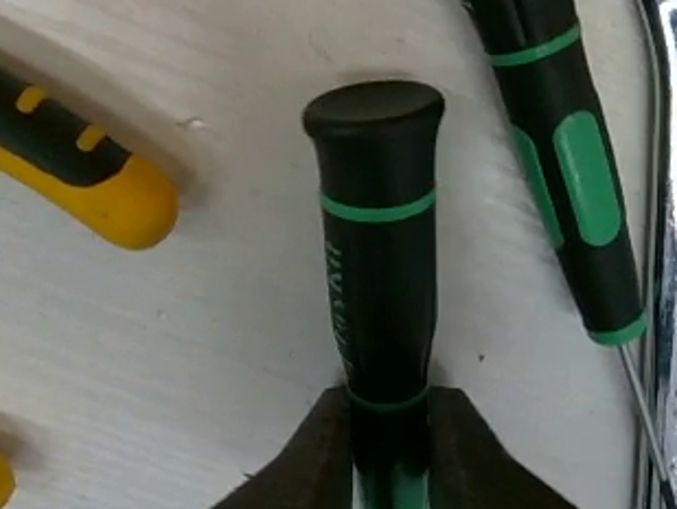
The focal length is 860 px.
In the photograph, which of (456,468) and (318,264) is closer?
(456,468)

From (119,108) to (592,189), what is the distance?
0.068 metres

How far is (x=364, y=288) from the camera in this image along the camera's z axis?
0.399 ft

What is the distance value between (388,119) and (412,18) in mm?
19

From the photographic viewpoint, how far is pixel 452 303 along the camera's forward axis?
14.1 centimetres

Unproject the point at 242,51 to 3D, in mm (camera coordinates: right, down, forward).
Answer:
(-13, -28, 122)

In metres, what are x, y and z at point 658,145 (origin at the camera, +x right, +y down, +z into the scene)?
(0.048, -0.016, 0.127)

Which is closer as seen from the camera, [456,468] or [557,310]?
[456,468]

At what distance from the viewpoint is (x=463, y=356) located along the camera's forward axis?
0.145 m

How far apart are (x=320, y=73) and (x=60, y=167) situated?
0.038 meters

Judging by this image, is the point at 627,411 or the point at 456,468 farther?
the point at 627,411

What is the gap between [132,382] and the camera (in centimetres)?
14.6

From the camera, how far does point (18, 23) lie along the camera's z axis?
4.72 inches

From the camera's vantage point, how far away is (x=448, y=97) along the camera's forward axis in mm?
125

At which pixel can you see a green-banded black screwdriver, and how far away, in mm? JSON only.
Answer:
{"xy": [375, 233], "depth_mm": 117}

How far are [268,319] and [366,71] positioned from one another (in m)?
0.043

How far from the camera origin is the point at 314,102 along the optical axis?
4.66 inches

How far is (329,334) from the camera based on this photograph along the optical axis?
14.3cm
